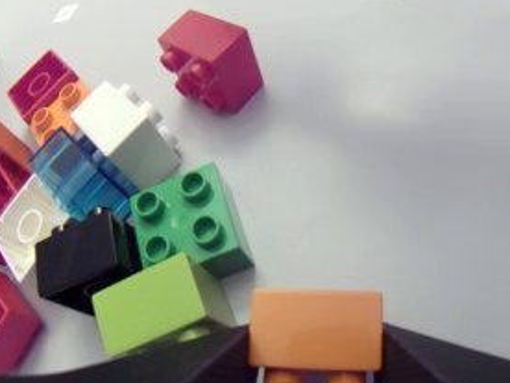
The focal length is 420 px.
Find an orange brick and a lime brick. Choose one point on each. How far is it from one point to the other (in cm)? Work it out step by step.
Orange brick: at (318, 333), depth: about 10.1 cm
Lime brick: at (161, 304), depth: about 10.3 cm
Difference across the image: about 4.1 cm
Depth difference = 10.3 - 10.1 = 0.2 cm
Distance = sqrt(difference across the image^2 + depth difference^2) = sqrt(4.1^2 + 0.2^2) = 4.1 cm
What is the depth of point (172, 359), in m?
0.067
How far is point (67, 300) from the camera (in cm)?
11.6
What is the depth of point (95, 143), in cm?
12.7
